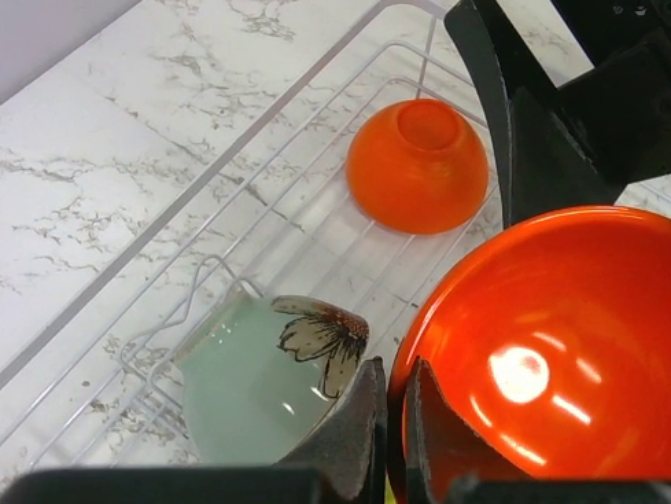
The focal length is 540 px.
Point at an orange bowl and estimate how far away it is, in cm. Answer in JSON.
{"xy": [417, 172], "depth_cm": 37.1}
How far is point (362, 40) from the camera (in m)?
0.500
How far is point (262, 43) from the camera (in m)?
0.491
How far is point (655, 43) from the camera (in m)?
0.182
